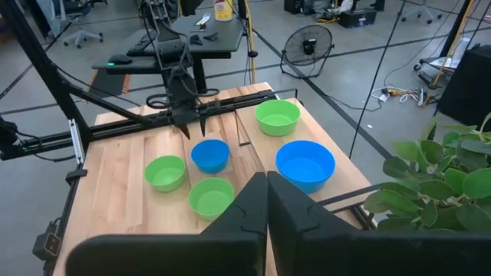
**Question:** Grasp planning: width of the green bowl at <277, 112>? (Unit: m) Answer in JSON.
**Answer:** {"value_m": 0.113}

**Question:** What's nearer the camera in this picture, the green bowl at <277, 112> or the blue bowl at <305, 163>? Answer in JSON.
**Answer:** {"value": "blue bowl"}

